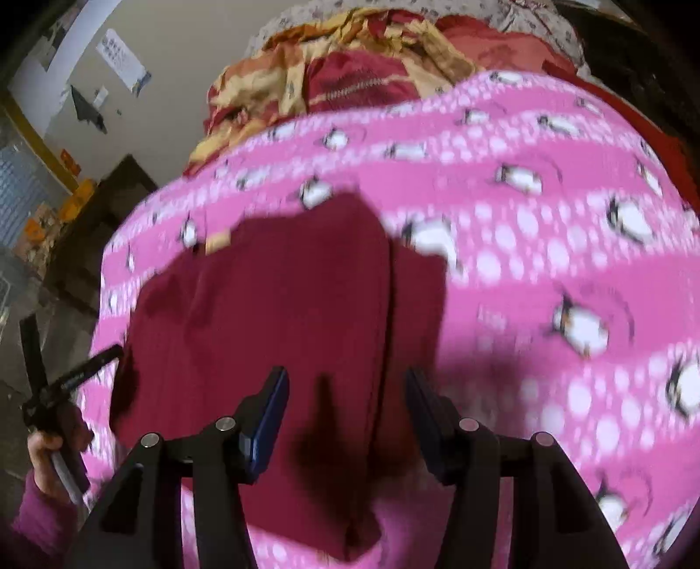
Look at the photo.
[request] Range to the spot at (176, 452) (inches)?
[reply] 2.5
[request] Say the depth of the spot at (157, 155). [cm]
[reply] 121.9
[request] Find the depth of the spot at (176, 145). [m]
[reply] 1.179
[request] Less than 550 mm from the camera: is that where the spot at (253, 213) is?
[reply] Yep
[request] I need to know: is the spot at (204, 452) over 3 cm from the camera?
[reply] Yep
